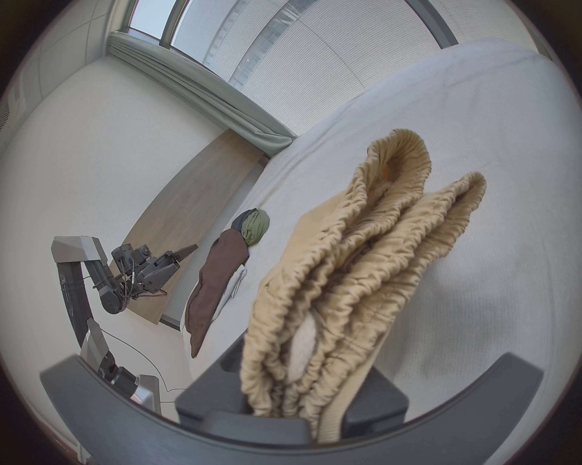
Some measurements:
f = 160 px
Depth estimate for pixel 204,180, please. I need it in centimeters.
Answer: 97.0 cm
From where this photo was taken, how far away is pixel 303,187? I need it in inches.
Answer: 16.7 in
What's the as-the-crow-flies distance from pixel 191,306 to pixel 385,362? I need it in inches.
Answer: 22.9 in
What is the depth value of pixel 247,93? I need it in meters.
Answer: 0.925 m
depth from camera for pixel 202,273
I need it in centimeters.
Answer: 51.6 cm
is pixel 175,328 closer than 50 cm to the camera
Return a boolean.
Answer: false
